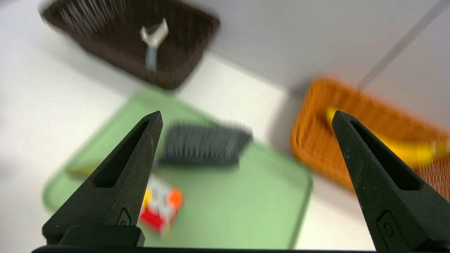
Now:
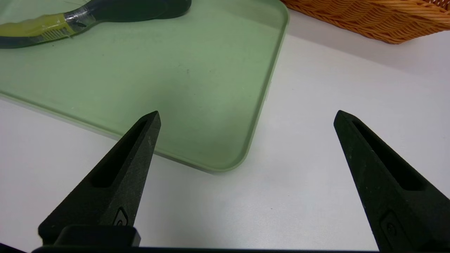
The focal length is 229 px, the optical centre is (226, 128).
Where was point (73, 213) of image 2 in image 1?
on the gripper
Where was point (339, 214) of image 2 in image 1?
out of view
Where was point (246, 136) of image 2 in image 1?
out of view
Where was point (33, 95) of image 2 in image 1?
hidden
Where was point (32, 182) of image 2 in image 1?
out of view
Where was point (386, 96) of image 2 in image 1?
out of view
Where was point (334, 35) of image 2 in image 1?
[350, 202]
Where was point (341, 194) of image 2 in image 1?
out of view
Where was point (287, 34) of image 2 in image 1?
[311, 196]
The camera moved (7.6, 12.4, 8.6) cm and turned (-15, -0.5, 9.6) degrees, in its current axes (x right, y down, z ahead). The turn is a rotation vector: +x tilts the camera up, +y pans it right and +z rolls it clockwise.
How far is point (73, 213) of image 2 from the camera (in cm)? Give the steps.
Same point in image 1: it moves with the camera, so can't triangulate
Estimated depth ~ 6.1 cm
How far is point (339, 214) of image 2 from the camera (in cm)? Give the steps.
Same point in image 1: out of view, so can't triangulate
Estimated depth ~ 26.7 cm
